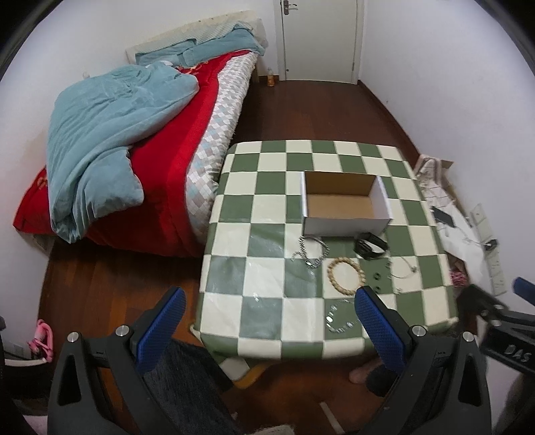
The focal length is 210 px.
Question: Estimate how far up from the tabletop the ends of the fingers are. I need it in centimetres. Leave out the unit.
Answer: 25.0

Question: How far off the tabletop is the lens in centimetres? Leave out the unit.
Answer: 38.0

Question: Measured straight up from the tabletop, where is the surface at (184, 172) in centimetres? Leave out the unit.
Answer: 3.9

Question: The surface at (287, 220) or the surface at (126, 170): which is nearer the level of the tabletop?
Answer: surface at (287, 220)

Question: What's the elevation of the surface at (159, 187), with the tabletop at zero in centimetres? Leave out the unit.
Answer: 3.7

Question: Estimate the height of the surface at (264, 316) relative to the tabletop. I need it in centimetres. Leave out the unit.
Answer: 0.0

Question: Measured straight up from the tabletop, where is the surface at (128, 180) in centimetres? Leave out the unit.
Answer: 9.1

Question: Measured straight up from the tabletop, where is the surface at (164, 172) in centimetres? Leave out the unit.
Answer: 5.4

